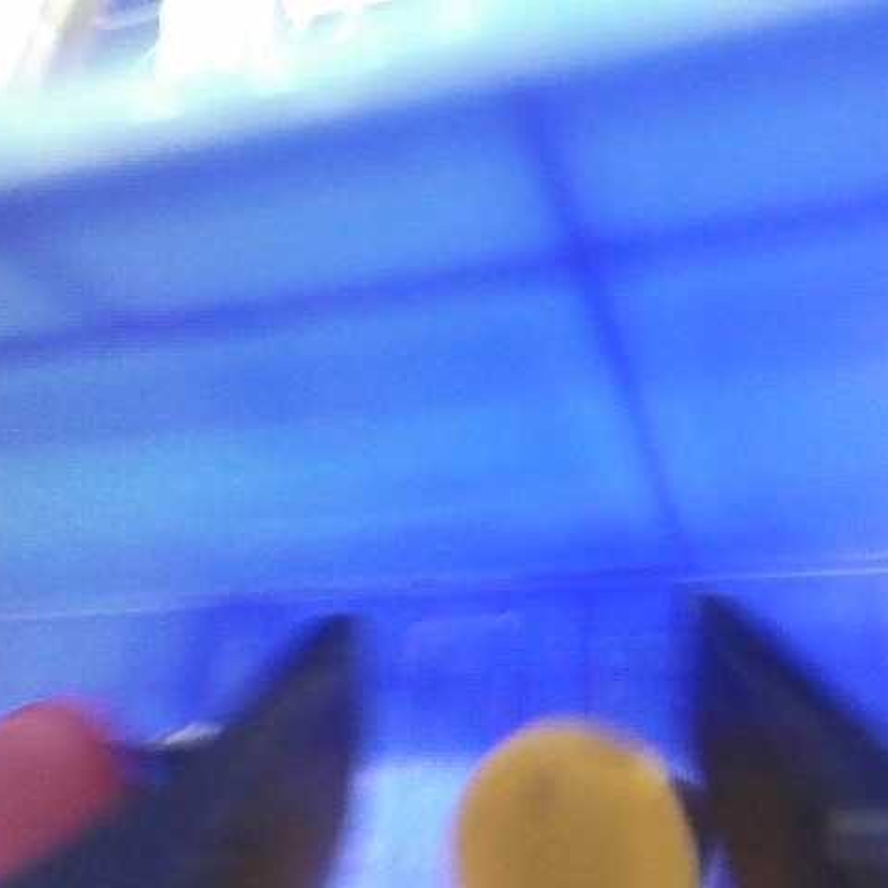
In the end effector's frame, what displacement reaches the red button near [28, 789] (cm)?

8.3 centimetres left, 4.1 centimetres down and 2.6 centimetres forward

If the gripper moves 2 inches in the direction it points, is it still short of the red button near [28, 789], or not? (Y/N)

N

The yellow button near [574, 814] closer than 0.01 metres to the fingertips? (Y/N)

N

